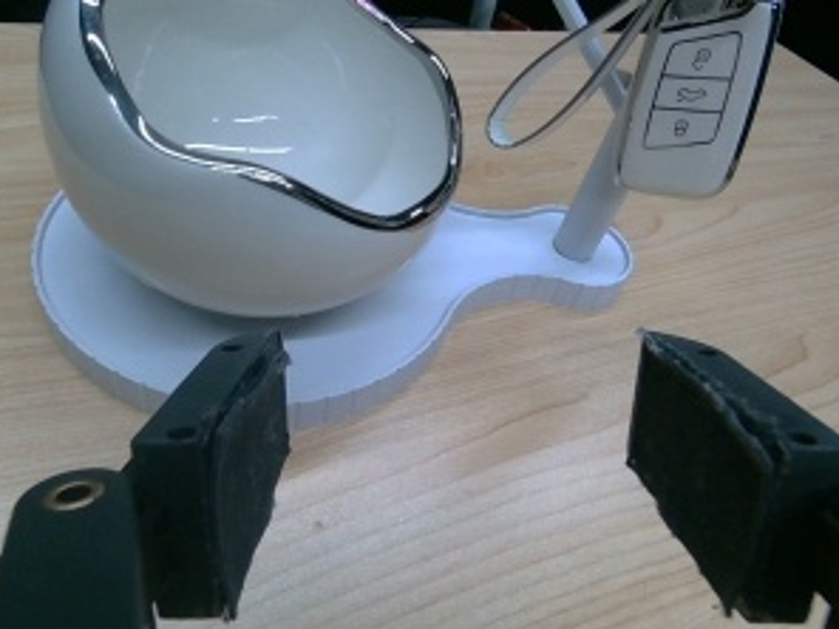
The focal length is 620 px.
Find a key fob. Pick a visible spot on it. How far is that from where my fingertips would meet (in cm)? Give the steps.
Where the fingertips would meet: at (455, 381), depth ~ 11.4 cm
Key fob: at (710, 43), depth ~ 19.3 cm
Ahead = object depth - fingertip depth = 19.3 - 11.4 = 7.9 cm
Right of the fingertips ~ 8.8 cm
Down from the fingertips ~ -10.1 cm
Total distance = sqrt(ahead**2 + right**2 + down**2) = sqrt(7.9**2 + 8.8**2 + (-10.1)**2) = 15.6 cm
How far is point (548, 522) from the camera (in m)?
0.21
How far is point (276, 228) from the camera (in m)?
0.17
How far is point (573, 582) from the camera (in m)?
0.20
